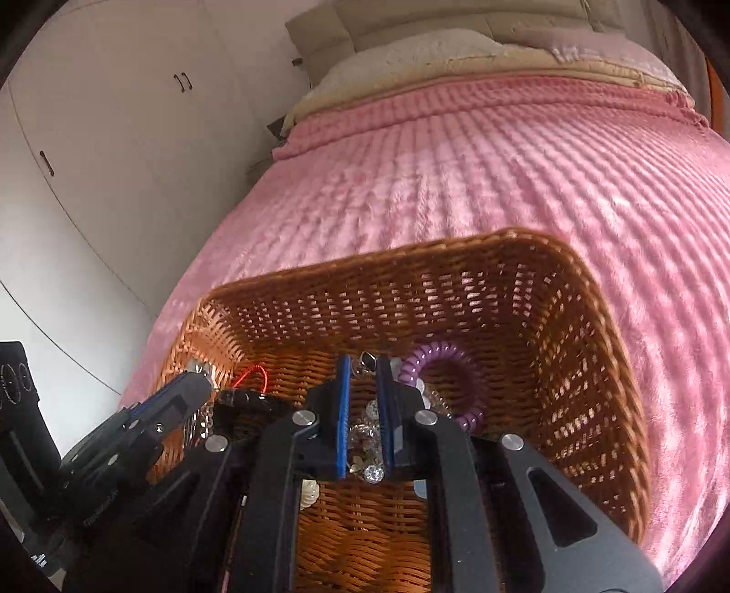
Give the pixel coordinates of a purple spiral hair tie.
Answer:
(438, 354)

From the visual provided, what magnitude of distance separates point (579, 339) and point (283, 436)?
0.128 meters

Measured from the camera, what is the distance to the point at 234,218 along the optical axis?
1.681 ft

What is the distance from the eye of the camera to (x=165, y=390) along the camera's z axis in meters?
0.114

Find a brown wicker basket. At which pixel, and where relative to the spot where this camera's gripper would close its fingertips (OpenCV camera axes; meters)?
(593,365), offset (0.097, -0.007, -0.041)

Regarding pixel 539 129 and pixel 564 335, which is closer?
pixel 564 335

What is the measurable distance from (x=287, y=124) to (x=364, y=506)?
1.042m

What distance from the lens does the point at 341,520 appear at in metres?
0.118

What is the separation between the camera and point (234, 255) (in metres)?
0.390

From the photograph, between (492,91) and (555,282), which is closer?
(555,282)

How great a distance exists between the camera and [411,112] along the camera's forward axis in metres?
0.594

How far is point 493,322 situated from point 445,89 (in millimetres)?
781

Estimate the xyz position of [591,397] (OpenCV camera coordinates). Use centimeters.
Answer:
(9.7, 4.3, 8.5)

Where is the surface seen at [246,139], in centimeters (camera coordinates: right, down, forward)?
(-71.2, -95.0, 140.5)

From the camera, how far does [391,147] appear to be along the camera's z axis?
47.2 centimetres

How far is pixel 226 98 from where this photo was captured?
1.211 m

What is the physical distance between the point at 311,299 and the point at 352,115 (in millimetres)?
721

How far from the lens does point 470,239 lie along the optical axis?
0.494ft

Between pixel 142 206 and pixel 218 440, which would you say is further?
pixel 142 206
